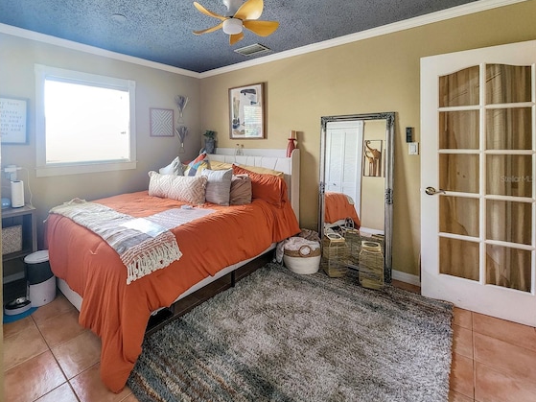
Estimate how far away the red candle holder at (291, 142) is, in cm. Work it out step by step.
Edges: (294, 130), (289, 157)
Actual span: about 34.1 cm
Apparent span = sqrt((294 - 289)^2 + (157 - 130)^2) = 27 px
Focal length: about 280 px
Distance from the camera = focal length * actual span / apparent span = 280 * 34.1 / 27 = 353.6 cm
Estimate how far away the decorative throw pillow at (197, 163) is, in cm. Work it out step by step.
Edges: (183, 174), (206, 159)
Actual span: about 35.0 cm
Apparent span = sqrt((206 - 183)^2 + (174 - 159)^2) = 27 px
Distance from the camera = focal length * actual span / apparent span = 280 * 35.0 / 27 = 363.0 cm
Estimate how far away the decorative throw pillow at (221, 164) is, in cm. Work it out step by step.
Edges: (209, 164), (232, 168)
Actual span: about 30.9 cm
Apparent span = sqrt((232 - 209)^2 + (168 - 164)^2) = 23 px
Distance from the camera = focal length * actual span / apparent span = 280 * 30.9 / 23 = 376.2 cm
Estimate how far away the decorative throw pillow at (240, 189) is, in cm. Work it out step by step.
Edges: (240, 174), (240, 205)
Actual span: about 32.9 cm
Apparent span = 205 - 174 = 31 px
Distance from the camera = focal length * actual span / apparent span = 280 * 32.9 / 31 = 297.2 cm
